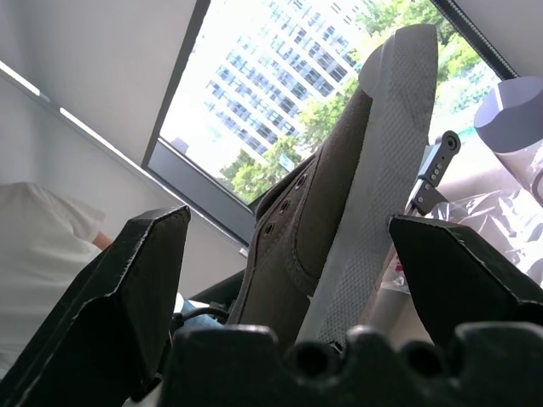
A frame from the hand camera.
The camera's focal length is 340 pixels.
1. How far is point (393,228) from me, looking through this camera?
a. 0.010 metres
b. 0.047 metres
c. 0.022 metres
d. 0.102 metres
d
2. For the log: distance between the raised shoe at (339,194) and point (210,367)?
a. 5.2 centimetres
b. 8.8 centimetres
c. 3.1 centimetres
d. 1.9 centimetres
b
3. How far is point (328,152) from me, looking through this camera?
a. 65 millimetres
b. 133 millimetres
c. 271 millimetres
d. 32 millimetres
b
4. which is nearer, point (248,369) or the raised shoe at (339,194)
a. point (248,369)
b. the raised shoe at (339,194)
a
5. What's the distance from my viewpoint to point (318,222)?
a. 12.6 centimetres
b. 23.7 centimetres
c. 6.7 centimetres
a
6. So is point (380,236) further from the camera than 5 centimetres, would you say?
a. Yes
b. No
a
